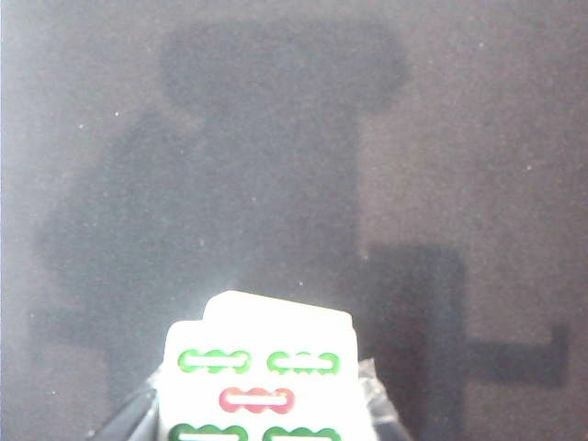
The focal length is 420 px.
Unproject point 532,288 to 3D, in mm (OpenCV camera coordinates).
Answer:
(73, 21, 134)

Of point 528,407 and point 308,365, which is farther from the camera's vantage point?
point 528,407

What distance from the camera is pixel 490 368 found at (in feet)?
0.441

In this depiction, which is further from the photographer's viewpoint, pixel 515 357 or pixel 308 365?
pixel 515 357

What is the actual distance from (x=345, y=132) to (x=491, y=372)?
91mm

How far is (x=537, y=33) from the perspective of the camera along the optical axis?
136 mm

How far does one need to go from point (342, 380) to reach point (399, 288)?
0.166ft

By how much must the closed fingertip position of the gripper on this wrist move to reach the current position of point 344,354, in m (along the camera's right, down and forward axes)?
(0.019, -0.007, 0.003)

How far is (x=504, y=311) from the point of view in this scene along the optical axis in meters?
0.134

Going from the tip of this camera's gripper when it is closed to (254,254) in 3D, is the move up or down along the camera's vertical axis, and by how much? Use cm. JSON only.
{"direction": "up", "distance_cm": 2.7}

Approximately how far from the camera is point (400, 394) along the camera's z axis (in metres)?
0.137

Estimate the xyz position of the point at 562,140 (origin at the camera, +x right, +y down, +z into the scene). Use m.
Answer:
(0.084, -0.026, 0.134)

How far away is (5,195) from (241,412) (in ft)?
0.419

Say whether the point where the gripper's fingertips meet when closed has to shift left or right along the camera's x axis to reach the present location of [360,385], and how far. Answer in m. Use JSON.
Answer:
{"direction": "right", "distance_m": 0.022}

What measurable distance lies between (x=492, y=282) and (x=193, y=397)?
9.7cm

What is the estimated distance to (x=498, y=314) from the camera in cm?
13.5

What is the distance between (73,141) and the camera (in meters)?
0.154

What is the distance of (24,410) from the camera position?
0.153m

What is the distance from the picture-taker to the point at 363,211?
0.462 ft

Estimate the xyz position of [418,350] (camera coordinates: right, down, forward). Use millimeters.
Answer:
(38, 42, 137)

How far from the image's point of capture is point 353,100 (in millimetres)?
143

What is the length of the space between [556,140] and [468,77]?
0.034 meters

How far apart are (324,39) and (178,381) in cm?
11.7

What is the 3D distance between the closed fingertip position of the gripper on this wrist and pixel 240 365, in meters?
0.007
